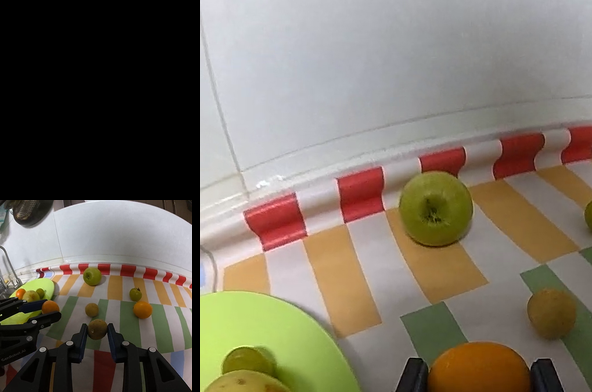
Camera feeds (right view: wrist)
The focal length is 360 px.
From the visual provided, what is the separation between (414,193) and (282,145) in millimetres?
114

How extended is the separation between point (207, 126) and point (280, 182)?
7.5cm

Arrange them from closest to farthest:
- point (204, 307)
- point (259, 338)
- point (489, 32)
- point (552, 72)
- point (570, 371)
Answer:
point (570, 371) → point (259, 338) → point (204, 307) → point (489, 32) → point (552, 72)

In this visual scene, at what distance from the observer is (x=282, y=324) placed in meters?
0.181

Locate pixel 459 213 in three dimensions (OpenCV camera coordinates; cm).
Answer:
(4.0, 1.1, 22.2)

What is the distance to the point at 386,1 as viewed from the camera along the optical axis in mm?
234

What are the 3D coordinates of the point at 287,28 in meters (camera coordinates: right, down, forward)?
(-0.080, -0.119, 0.224)

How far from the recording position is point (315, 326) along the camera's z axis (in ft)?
0.567

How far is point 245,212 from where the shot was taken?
9.85 inches

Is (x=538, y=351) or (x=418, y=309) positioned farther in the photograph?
(x=418, y=309)

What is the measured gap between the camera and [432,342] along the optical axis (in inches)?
6.83

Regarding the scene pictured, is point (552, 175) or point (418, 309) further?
point (552, 175)

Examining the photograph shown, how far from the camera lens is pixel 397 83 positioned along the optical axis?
0.268m

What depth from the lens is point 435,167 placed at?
0.275 meters

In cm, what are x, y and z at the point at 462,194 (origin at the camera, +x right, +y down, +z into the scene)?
(4.2, -0.1, 22.6)

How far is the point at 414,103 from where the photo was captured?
28.0 centimetres

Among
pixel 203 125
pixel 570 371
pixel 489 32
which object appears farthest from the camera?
pixel 489 32

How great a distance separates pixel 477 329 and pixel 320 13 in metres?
0.230

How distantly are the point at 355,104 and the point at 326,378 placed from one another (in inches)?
7.57

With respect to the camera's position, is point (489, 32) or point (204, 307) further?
point (489, 32)

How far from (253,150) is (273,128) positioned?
22 mm

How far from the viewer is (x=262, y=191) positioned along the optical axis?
0.267 meters

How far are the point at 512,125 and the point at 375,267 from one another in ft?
0.581
